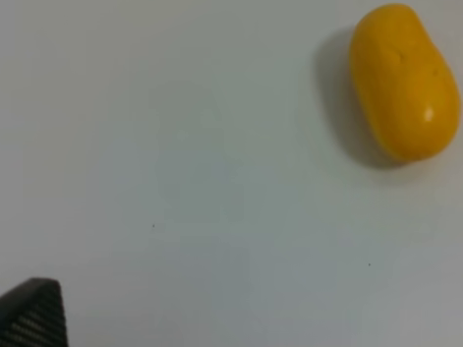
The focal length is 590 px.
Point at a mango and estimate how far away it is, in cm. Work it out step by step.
Location: (404, 82)
Endpoints: (376, 9), (431, 156)
Apparent size = √((431 - 376)² + (156 - 9)²) = 157 px
True size ≈ 10.2 cm
Depth = focal length · true size / apparent size = 590 · 10.2 / 157 = 38.3 cm
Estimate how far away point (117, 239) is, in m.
0.36
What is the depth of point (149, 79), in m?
0.42
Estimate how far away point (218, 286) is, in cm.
35.1
